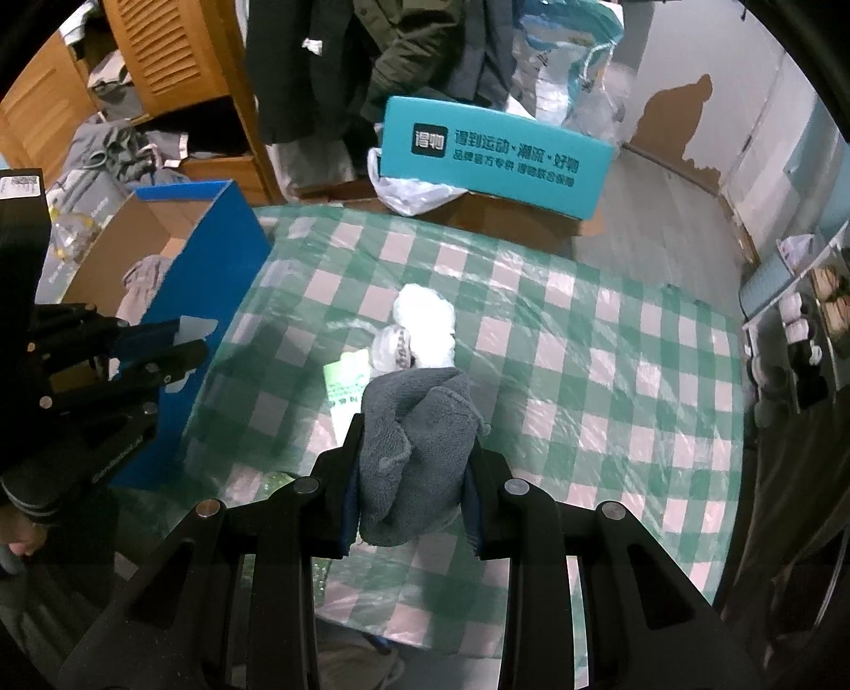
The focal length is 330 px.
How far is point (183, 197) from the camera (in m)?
0.29
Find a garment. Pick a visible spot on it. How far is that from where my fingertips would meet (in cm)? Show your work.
Where the fingertips would meet: pixel (414, 433), depth ≈ 12.9 cm
Garment: pixel (423, 422), depth ≈ 10.3 cm
Forward = object depth - fingertip depth = 10.3 - 12.9 = -2.6 cm
Right of the fingertips ≈ 0.3 cm
Down from the fingertips ≈ -1.1 cm
Straight-line distance = √(forward² + right² + down²) = √((-2.6)² + 0.3² + (-1.1)²) = 2.8 cm
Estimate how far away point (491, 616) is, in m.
0.19
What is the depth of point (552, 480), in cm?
25.6
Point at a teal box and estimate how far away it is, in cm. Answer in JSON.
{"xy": [470, 147], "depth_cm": 40.9}
